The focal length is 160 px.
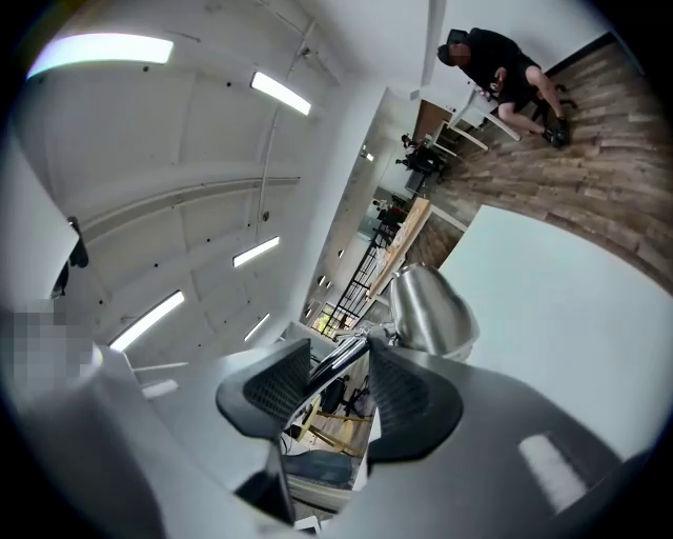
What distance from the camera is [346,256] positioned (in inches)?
198.61

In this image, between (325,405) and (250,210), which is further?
(250,210)

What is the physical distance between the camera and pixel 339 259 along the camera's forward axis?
205.07 inches

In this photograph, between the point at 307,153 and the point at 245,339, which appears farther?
the point at 245,339

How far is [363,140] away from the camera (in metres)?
2.89

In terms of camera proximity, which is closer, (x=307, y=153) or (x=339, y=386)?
(x=339, y=386)

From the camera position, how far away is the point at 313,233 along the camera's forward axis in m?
4.42

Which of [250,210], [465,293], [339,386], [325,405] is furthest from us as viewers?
[250,210]

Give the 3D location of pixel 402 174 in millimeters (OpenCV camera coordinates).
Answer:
(2170, -3192, 4830)

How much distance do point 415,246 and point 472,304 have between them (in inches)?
144.68

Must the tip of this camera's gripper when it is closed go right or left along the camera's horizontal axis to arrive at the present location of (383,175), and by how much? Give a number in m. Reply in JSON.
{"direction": "right", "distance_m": 1.522}

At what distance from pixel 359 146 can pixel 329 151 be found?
2.321 feet

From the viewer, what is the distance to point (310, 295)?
5.26 meters

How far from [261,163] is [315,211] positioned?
6.074ft

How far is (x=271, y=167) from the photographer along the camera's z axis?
2783 mm

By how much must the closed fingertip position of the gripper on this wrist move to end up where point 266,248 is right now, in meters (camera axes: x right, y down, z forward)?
(-1.507, -0.404, 2.968)

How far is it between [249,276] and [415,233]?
461.7 centimetres

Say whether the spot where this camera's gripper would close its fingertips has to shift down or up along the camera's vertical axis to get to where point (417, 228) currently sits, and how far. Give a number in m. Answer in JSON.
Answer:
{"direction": "up", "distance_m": 0.398}

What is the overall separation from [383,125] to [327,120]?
248.6 cm

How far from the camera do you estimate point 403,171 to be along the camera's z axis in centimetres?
477.5

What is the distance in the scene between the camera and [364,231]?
5025 mm

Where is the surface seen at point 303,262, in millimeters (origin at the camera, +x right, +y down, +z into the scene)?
(-1184, -107, 5037)

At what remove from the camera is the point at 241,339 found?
16.688 ft

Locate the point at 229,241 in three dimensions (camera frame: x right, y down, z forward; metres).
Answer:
(-2.385, -0.528, 2.994)

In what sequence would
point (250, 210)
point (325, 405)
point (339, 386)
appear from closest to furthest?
point (325, 405), point (339, 386), point (250, 210)

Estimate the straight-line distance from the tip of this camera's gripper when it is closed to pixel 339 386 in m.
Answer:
2.27

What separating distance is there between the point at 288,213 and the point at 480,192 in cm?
440.2
